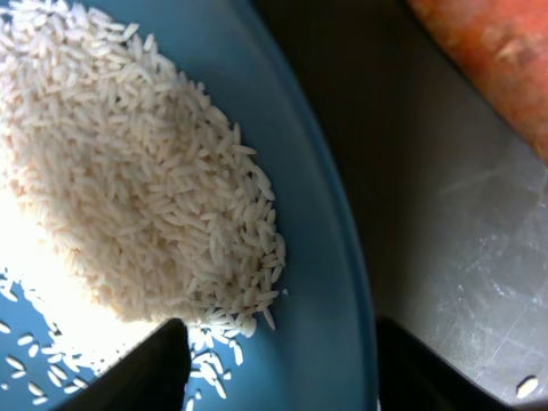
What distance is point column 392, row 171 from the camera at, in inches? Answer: 3.7 inches.
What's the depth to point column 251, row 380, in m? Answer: About 0.111 metres.
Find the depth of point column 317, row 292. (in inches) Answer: 3.6 inches, roughly.
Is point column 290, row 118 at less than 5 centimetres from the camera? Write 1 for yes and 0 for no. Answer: 0
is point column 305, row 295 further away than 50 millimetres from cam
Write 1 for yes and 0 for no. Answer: 1
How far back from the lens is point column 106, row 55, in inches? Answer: The camera is 3.6 inches from point column 106, row 55.
